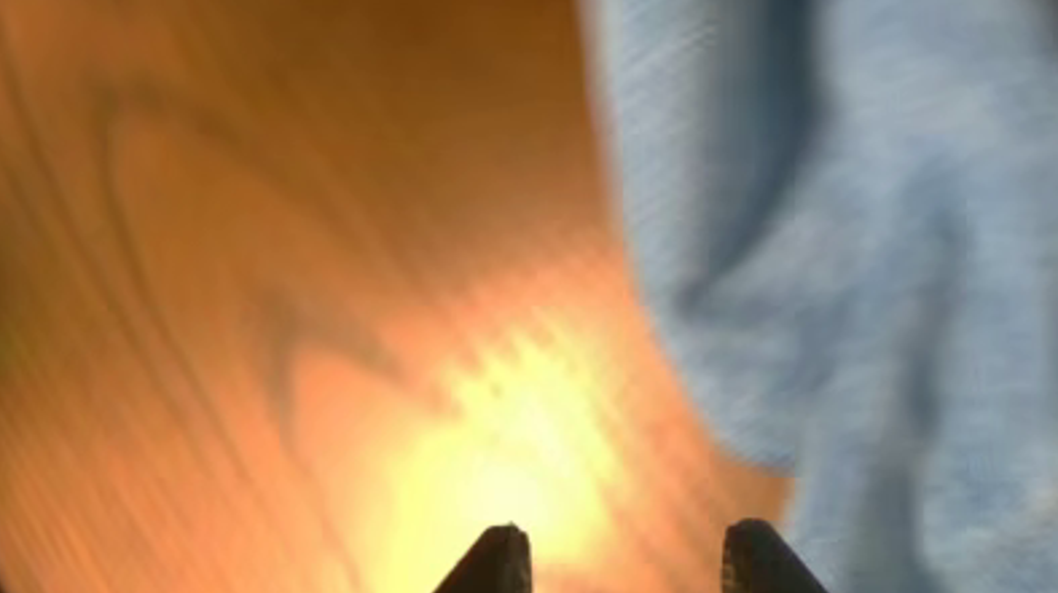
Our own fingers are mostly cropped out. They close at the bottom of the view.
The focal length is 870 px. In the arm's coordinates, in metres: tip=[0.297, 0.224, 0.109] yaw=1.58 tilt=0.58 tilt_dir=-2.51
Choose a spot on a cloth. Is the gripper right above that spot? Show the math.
Cloth: pixel (1037, 44)
Spot straight below the gripper: (797, 435)
Error right in the image ≈ 0.053 m
Error up in the image ≈ 0.088 m
Image right, in the arm's axes = (cos(yaw), sin(yaw)) = (cos(1.58), sin(1.58)) = (-0.009, 1.000)
Image up, in the arm's axes = (-sin(yaw), cos(yaw)) = (-1.000, -0.009)
Move = error right × image right + error up × image up = 0.053 × (-0.009, 1.000) + 0.088 × (-1.000, -0.009) = (-0.088, 0.052) m
Target = tip + move = (0.297, 0.224) + (-0.088, 0.052) = (0.209, 0.276) m
Distance to move = √((-0.088)² + 0.052²) = 0.102 m
Lined up (within 0.02 m)? 0.102 ≥ 0.02, so no
